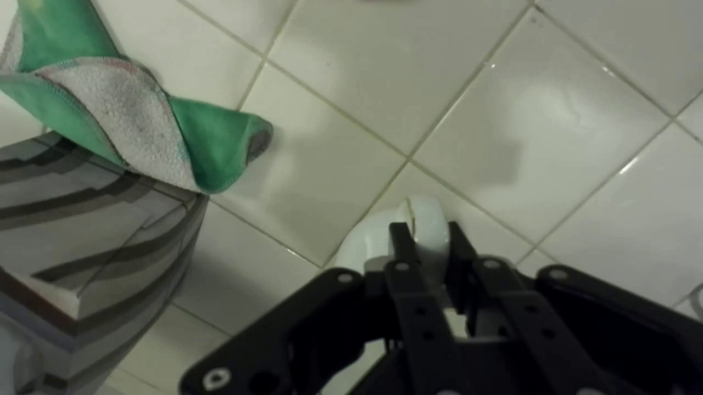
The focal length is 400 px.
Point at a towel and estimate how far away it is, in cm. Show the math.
Location: (187, 141)
Opposite edges: (12, 25), (237, 178)
Size in the image = √((237 - 12)² + (178 - 25)²) = 272 px
Physical size ≈ 17.5 cm
Distance = focal length × physical size / size in the image = 400 × 17.5 / 272 = 25.7 cm
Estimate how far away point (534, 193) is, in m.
0.27
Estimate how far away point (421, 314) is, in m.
0.10
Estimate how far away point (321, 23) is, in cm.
23.9
